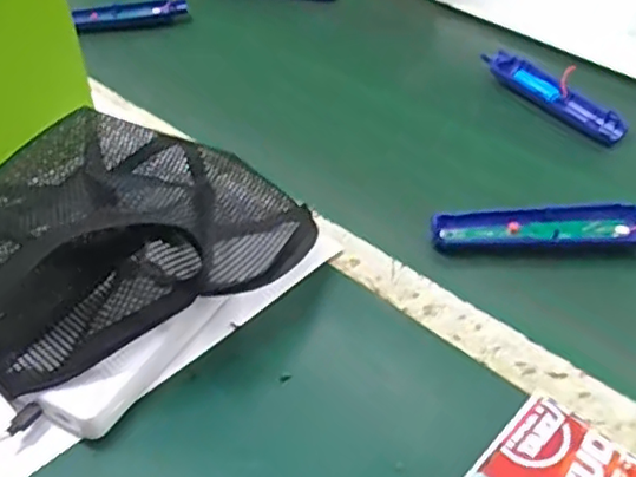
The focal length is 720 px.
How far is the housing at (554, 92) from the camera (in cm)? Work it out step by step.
Opposite edges: (484, 53), (622, 138)
True size ≈ 15.7 cm
Apparent size = √((622 - 484)² + (138 - 53)²) = 162 px
Distance = focal length · true size / apparent size = 720 · 15.7 / 162 = 69.8 cm
